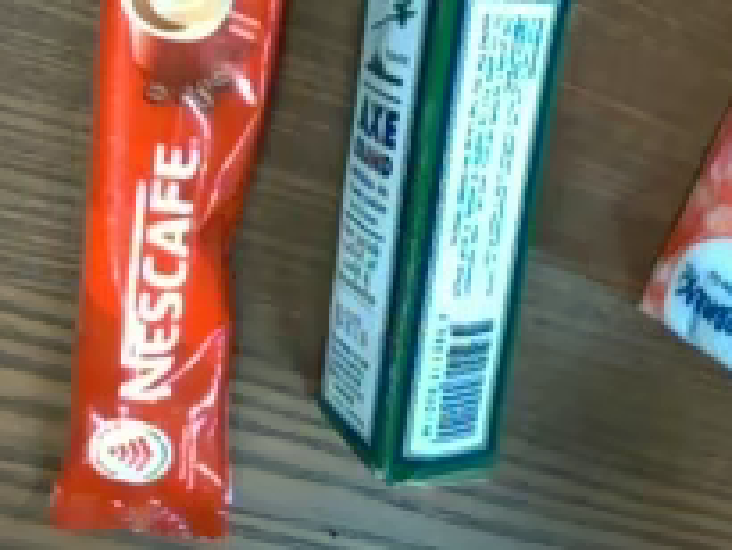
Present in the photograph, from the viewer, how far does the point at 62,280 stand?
0.21 meters

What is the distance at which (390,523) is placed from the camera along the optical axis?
0.842 feet

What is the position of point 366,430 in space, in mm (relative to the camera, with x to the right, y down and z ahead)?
(0, 28, 212)

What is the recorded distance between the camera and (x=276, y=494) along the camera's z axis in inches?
9.55

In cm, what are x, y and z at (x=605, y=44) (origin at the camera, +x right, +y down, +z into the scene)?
(4.8, -4.6, 23.2)

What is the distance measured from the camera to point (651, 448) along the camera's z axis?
0.910ft

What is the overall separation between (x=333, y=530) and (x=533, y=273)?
0.229 ft

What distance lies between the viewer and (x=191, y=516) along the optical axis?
0.22 meters

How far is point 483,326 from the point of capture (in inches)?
8.06

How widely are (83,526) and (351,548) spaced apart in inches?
2.40

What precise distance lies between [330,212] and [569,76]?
0.183 ft

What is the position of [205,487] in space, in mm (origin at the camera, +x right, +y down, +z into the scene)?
(-30, 40, 219)

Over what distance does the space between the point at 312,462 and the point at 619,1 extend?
11.3 centimetres

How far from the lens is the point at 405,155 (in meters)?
0.19

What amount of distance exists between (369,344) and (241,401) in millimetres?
37

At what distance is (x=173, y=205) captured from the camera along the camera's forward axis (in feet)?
0.65

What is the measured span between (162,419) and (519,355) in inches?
3.24

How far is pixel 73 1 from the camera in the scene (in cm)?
19.1
